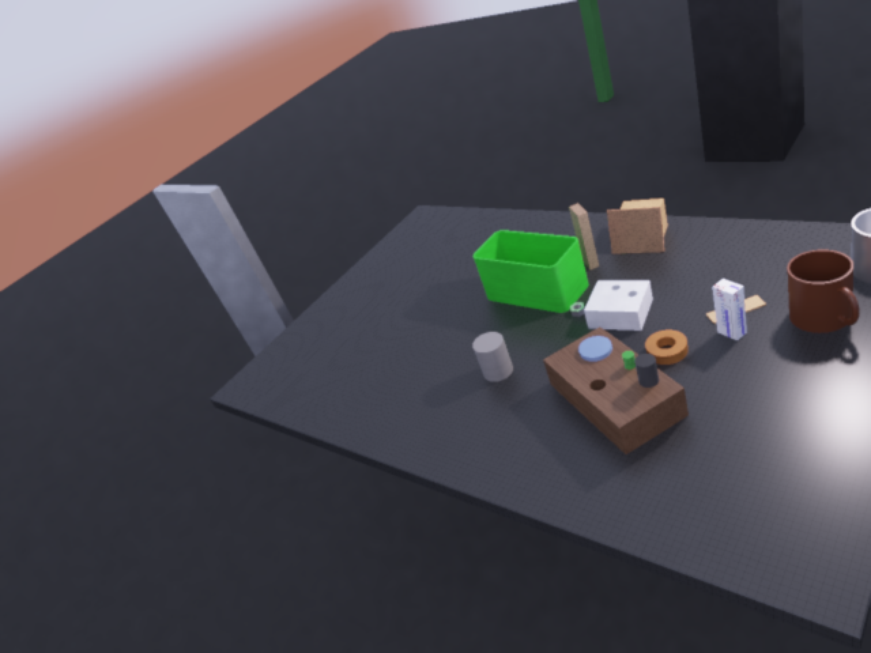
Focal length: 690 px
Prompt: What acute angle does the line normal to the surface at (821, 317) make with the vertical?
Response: 90 degrees

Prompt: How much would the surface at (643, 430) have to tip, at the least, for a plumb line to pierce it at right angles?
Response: 90 degrees

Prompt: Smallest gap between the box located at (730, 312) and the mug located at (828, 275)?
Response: 7.0 centimeters

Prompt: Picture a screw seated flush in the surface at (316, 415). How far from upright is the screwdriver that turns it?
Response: 0 degrees

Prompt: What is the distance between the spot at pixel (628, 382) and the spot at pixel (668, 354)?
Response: 12.5 centimeters

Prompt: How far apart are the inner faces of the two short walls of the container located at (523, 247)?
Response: 19.3 centimeters

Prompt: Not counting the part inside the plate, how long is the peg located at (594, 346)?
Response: 0.8 centimeters

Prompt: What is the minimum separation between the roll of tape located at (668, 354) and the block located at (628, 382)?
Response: 3.9 centimeters

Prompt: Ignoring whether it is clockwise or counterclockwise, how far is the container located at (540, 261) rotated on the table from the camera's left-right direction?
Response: 38 degrees

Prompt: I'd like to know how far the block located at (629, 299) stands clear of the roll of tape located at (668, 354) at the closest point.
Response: 4.3 centimeters

